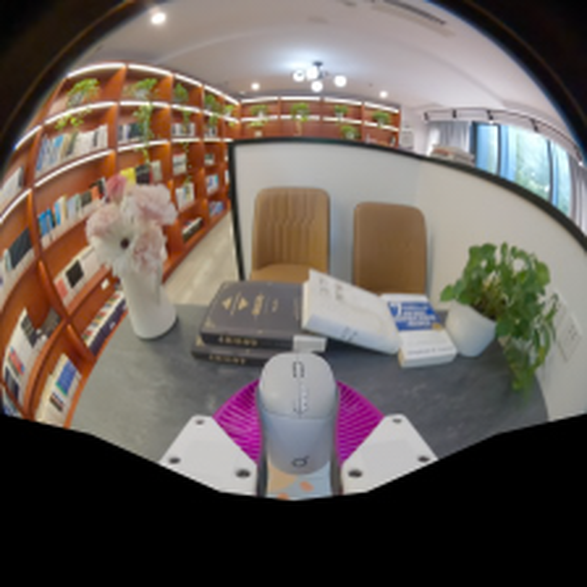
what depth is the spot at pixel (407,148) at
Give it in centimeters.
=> The camera is 106.9 centimeters from the spot at pixel (407,148).
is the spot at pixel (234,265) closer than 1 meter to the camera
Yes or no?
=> no
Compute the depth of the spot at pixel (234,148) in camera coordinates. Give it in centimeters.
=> It's about 109.6 centimeters away.
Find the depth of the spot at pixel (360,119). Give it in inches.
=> Depth: 129.9 inches.
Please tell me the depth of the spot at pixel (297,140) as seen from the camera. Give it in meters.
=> 1.062 meters.
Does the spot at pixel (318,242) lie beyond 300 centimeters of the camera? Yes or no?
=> no
